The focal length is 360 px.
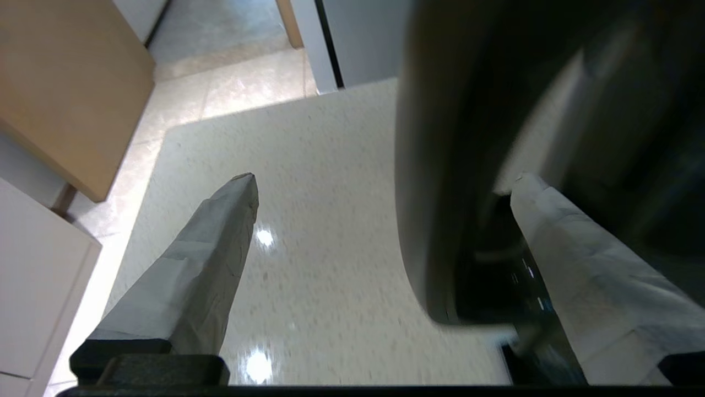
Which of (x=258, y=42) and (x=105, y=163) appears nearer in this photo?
(x=105, y=163)

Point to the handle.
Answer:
(440, 193)

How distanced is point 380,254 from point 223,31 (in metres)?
3.018

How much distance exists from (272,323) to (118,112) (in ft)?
7.420

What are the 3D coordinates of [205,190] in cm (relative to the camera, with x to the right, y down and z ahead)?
(-14.5, -1.4, 35.6)

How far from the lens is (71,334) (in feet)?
4.414

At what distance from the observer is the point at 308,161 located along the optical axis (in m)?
0.347

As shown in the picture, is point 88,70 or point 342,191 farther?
point 88,70

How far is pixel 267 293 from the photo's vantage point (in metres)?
0.272

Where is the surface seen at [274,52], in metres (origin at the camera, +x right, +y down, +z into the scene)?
(-0.510, -1.021, 2.396)

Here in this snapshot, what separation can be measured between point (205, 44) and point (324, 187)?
112.15 inches

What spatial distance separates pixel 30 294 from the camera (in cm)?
123.4

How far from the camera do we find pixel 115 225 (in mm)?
1661

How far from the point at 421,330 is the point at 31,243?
1584mm

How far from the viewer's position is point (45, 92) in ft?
5.186

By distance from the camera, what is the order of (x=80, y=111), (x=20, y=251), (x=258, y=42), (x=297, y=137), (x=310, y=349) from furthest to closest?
(x=258, y=42), (x=80, y=111), (x=20, y=251), (x=297, y=137), (x=310, y=349)

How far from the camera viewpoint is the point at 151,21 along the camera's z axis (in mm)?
2837

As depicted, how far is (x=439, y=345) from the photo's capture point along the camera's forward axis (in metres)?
0.226
